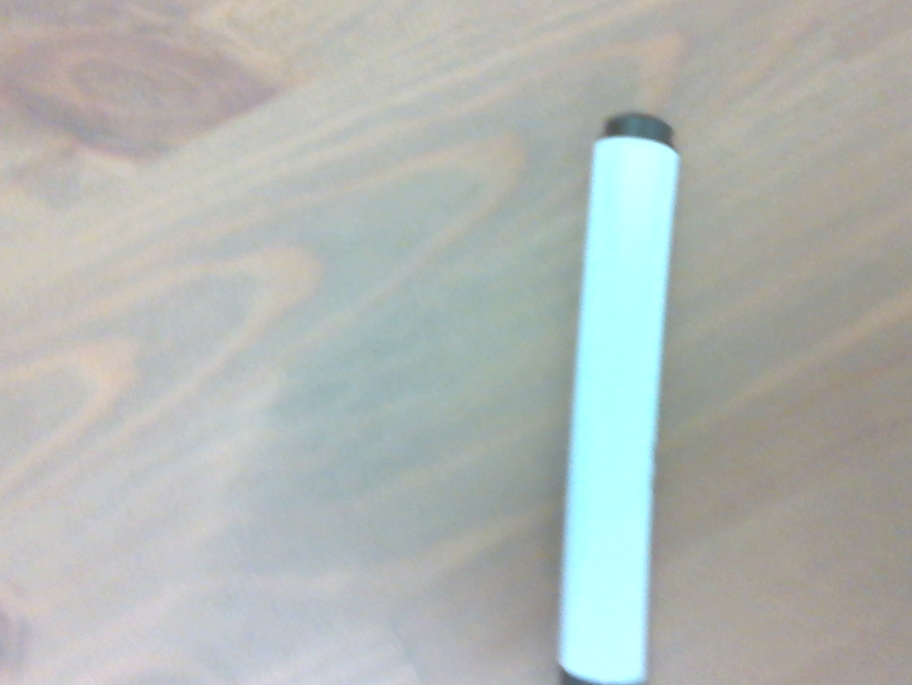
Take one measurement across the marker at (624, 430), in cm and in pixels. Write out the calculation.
True span ≈ 1.5 cm
Edge pixels: (571, 427), (657, 433)
Apparent span = √((657 − 571)² + (433 − 427)²) = 86 px
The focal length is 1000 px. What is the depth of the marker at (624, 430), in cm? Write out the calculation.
Depth = focal length × true span ÷ apparent span = 1000 × 1.5 ÷ 86 = 17.4 cm
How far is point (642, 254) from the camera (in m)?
0.179
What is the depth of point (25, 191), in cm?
19.5
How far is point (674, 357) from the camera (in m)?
0.191
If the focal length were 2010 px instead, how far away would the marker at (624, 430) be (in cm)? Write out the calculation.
Depth = focal length × true span ÷ apparent span = 2010 × 1.5 ÷ 86 = 35.1 cm
